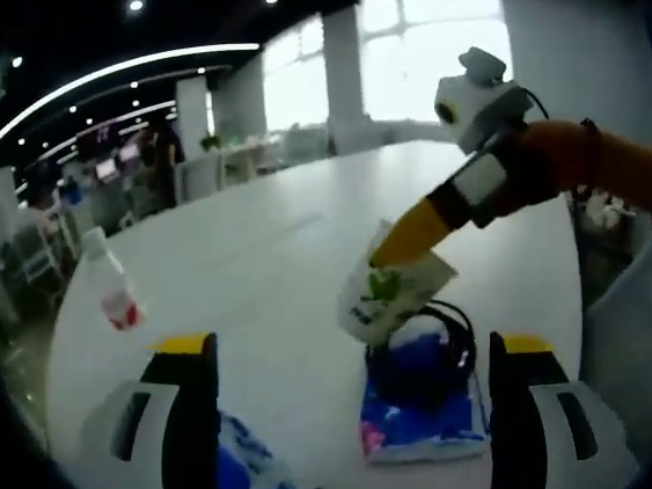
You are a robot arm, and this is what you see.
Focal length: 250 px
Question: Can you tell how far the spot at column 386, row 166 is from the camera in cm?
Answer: 100.1

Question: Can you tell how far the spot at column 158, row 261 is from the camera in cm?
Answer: 46.9

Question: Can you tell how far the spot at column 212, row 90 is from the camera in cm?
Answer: 487.0

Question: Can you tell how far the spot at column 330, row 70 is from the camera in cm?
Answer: 259.6

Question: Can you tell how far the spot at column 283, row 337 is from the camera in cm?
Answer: 27.0

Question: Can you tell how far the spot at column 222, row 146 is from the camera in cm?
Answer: 302.2

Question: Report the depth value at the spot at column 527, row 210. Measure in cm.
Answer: 47.8

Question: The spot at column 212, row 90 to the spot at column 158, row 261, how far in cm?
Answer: 639.2

